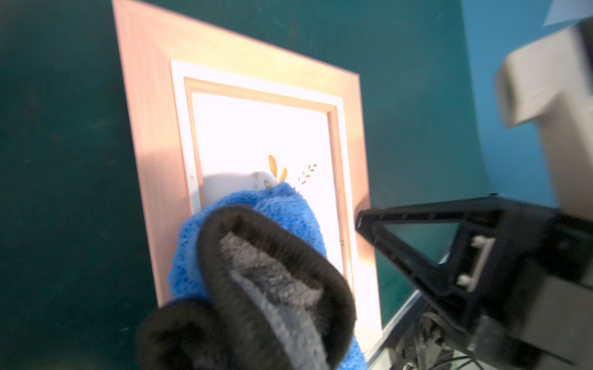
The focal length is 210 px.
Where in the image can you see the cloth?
(283, 211)

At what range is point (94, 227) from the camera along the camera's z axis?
87mm

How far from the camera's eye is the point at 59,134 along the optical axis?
0.267 feet

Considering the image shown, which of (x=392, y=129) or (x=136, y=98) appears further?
(x=392, y=129)

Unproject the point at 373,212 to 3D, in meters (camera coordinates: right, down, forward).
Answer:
(0.059, 0.016, 0.154)

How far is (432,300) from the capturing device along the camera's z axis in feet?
0.40

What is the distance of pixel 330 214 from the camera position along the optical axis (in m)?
0.16

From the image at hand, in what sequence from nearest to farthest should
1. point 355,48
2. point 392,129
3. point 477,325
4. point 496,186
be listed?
1. point 477,325
2. point 355,48
3. point 392,129
4. point 496,186

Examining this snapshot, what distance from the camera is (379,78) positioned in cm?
19.6

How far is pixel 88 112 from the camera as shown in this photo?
8.6 centimetres

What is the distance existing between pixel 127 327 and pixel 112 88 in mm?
100

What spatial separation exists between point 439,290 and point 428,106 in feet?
0.69

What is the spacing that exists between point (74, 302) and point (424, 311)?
0.909 feet

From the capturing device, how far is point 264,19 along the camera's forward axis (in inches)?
5.16

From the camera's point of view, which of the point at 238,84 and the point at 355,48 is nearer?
the point at 238,84

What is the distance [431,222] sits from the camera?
0.13 metres

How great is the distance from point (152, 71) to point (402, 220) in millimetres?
160

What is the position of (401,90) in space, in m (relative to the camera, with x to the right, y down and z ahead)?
(0.113, -0.099, 0.217)
